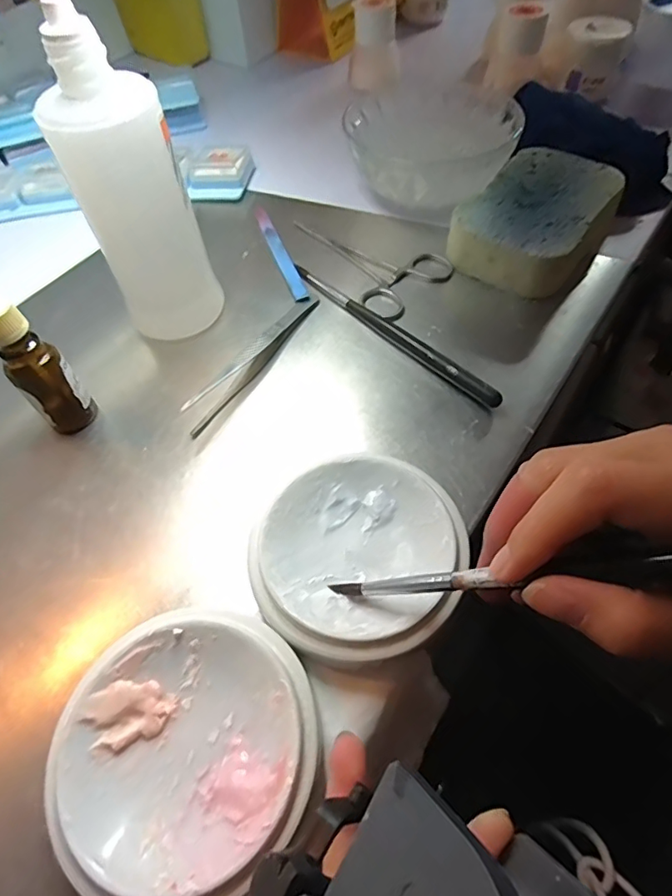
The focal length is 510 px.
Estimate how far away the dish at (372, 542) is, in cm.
21.8
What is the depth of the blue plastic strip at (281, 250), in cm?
35.2
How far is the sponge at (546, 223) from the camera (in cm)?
33.9
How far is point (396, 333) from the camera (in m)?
0.298
